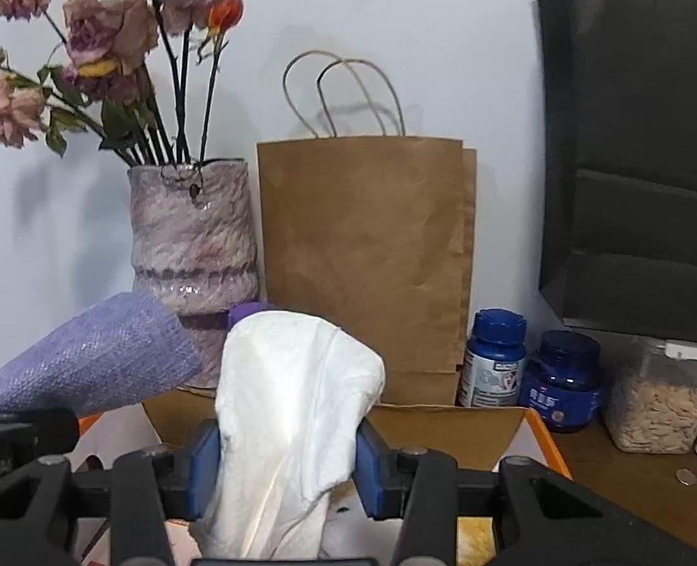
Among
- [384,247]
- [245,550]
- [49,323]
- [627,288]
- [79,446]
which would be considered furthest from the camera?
[49,323]

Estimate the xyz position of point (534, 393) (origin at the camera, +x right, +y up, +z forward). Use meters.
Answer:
(0.186, -0.105, 0.437)

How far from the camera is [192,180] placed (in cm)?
40.9

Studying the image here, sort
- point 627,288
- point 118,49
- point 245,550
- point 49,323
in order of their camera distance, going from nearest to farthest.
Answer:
point 245,550 < point 118,49 < point 627,288 < point 49,323

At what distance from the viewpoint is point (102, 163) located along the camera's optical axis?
0.561 metres

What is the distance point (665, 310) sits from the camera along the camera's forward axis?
34.2 centimetres

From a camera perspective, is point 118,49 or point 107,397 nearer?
point 107,397

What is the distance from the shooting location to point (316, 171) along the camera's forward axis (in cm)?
44.0

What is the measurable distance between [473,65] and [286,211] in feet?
0.806

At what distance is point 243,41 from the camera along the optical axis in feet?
1.572

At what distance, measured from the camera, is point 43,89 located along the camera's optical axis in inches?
13.99

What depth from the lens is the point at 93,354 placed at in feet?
0.571

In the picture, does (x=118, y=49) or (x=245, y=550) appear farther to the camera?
(x=118, y=49)

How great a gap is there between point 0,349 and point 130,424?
0.603 m

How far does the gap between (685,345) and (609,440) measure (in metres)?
0.131

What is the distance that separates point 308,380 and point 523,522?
91 mm

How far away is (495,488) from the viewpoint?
0.298 feet

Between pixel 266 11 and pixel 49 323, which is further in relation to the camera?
pixel 49 323

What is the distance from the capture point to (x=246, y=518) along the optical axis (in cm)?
11.2

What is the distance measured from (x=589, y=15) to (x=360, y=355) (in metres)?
0.357

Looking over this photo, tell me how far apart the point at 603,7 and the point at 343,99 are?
28.2cm

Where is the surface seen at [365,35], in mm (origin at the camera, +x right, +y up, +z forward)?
(24, 260, 453)

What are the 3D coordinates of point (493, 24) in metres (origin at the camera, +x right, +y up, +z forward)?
(0.155, 0.264, 0.420)
